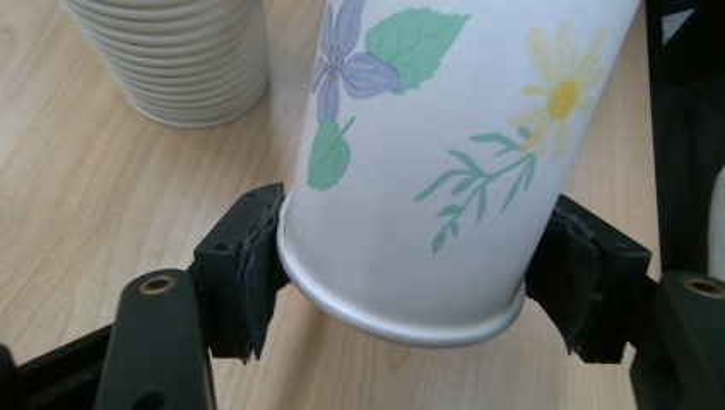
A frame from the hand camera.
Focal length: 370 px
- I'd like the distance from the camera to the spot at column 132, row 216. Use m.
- Approx. 0.158 m.
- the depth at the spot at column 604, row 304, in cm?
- Approx. 7.5 cm.
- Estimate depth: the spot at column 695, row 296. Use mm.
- Approx. 64 mm.
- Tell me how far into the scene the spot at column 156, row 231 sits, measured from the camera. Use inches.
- Approx. 6.2 in.
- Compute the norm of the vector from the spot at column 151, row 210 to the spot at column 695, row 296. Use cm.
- Approx. 17.8 cm.
